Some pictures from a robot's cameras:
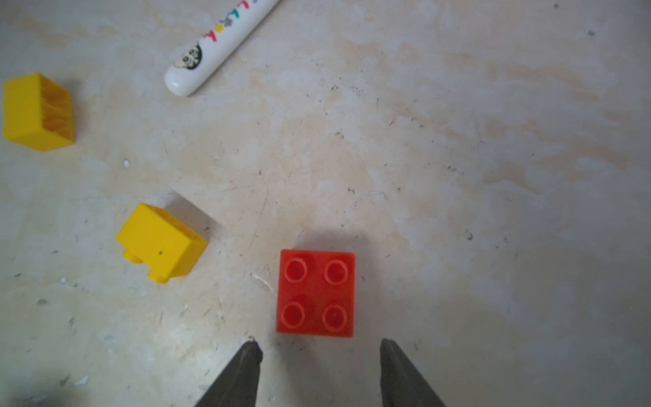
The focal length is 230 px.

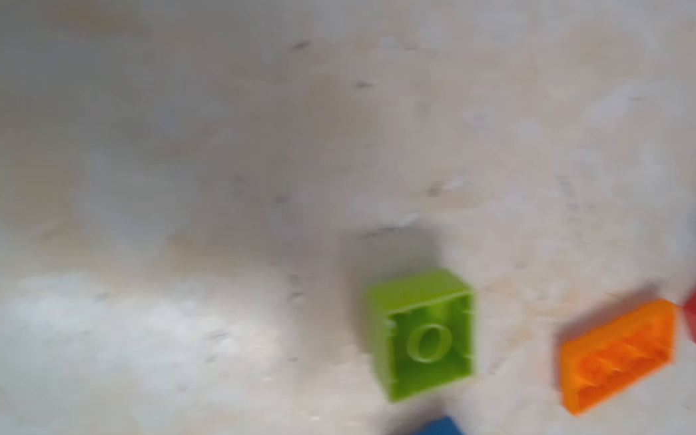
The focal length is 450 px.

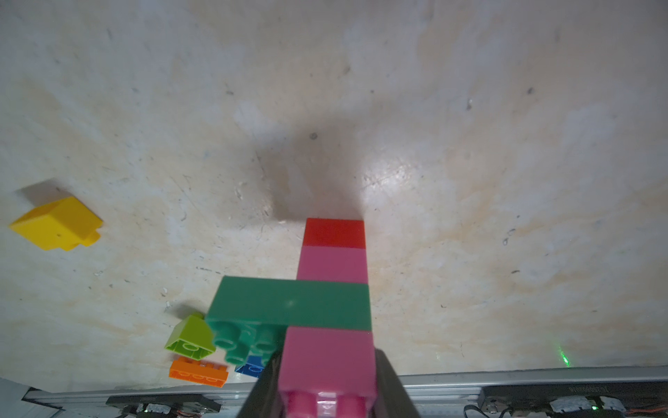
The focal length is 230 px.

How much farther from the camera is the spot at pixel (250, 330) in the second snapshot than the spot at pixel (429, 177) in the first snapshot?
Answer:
2.5 centimeters.
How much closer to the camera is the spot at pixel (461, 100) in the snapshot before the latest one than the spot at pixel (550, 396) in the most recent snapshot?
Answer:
14.7 centimeters.
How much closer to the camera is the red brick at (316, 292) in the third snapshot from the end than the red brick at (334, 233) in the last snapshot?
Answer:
3.0 centimeters.
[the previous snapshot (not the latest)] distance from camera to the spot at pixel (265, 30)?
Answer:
Around 12.2 centimeters.
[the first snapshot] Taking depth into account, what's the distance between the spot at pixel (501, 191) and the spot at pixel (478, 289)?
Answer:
Around 4.7 centimeters.
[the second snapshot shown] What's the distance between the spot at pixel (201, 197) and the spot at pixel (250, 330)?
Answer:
Around 4.1 centimeters.
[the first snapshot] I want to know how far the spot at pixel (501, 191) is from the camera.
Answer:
Around 11.4 centimeters.
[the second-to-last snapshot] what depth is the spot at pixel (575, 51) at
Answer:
Around 14.8 centimeters.
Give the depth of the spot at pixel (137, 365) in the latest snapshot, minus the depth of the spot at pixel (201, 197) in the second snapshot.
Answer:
15.5 centimeters.
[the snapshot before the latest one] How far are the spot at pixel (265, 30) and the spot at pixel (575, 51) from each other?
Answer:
Around 10.3 centimeters.
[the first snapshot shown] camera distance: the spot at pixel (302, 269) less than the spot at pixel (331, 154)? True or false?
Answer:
True.
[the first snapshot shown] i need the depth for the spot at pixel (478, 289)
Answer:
Around 10.8 centimeters.
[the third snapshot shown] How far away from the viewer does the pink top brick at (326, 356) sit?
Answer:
Around 7.3 centimeters.
